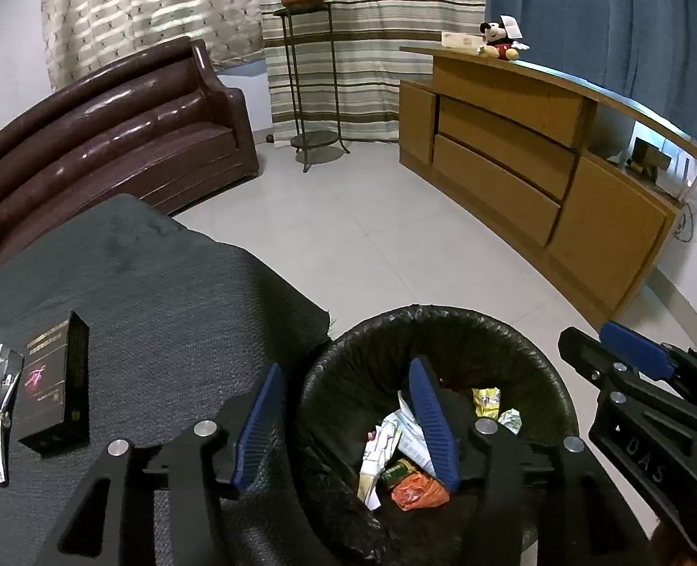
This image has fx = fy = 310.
Prompt: Is it pixel (386, 354) or pixel (169, 343) that's closer to the camera?
Response: pixel (169, 343)

Prompt: Which is at a greater distance from the camera, pixel (446, 292) or pixel (290, 80)?
Response: pixel (290, 80)

Prompt: Give me the direct distance from pixel (572, 491) to pixel (386, 354). Report lengths in cm. Just the number.
Response: 25.3

Prompt: How far do you reckon pixel (446, 292) is from pixel (290, 80)? Report lengths in cm. Just the number.
Response: 150.9

Prompt: Depth ordering question: pixel (572, 491) in front of pixel (420, 86) relative to the camera? Return a boolean.
Response: true

Prompt: Depth of pixel (166, 179) from the viewer? Report lengths in cm. Just the number.
Response: 129.1

Prompt: Determine the distance from pixel (166, 179) to pixel (169, 343). Report lengths in cm. Just the number.
Response: 149.3

